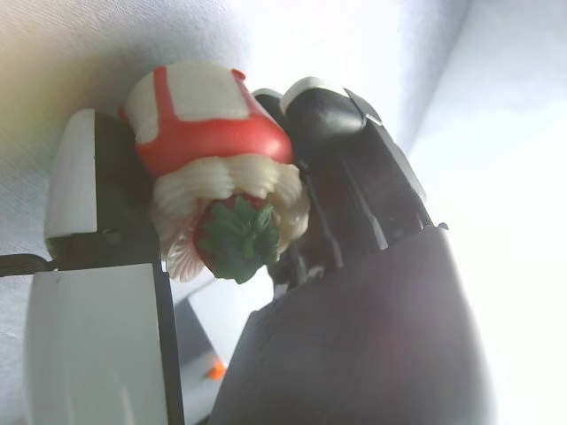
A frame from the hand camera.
need distance the spot at 553,77 to the spot at 280,48
(in centimetres)
15.7 cm.
need distance the spot at 174,51 to the spot at 285,69
(in centimetres)
5.4 cm.
need distance the spot at 368,65 to the spot at 23,285
(in centimetres)
21.7 cm.
Find the depth of the spot at 391,63. (in centimetres)
18.7 cm.
the depth at the spot at 280,48? (in centimetres)
13.2 cm.
